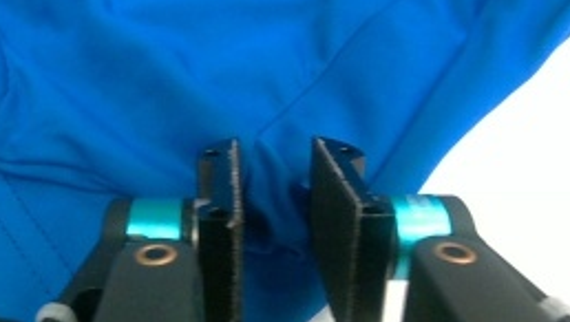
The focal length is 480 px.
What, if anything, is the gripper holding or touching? The jaws are open around a fold of blue fabric and may be touching it, but they don't clearly have it gripped.
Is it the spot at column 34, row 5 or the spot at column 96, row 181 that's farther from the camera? spot at column 34, row 5
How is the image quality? Bright but somewhat blurry and low resolution.
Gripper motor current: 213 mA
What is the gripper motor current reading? 213 mA
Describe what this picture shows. A black two-jaw gripper with teal bands reaches toward a wrinkled piece of blue fabric lying on a white surface.
